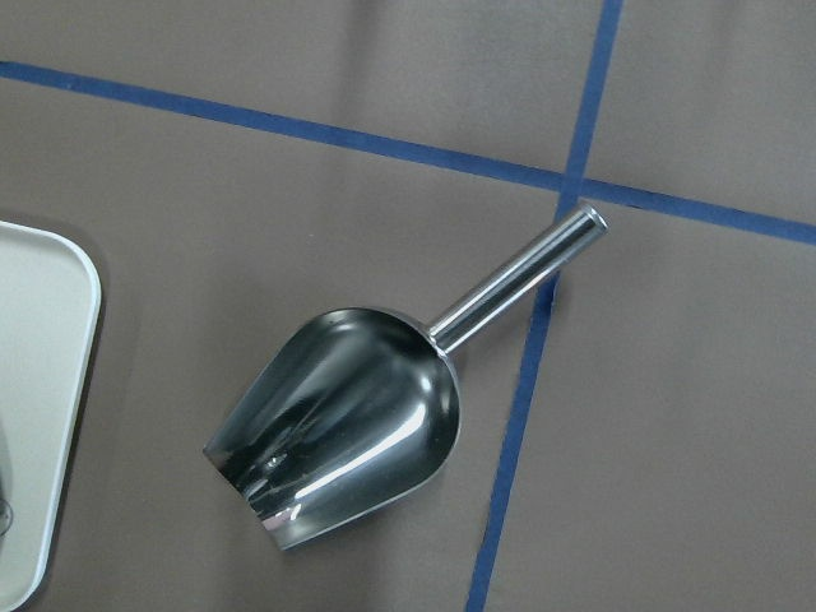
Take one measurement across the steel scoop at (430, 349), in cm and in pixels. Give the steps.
Actual span ≈ 23.0 cm
Edges: (244, 500), (599, 215)
Span in the image = sqrt((599 - 244)^2 + (500 - 215)^2) = 455 px
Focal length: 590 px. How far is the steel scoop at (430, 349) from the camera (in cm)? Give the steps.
Depth = focal length * actual span / span in the image = 590 * 23.0 / 455 = 29.8 cm
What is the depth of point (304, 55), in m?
0.324
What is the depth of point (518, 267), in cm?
26.8
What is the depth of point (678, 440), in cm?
31.5
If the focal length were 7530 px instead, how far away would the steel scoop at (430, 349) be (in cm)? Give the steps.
Depth = focal length * actual span / span in the image = 7530 * 23.0 / 455 = 380.6 cm
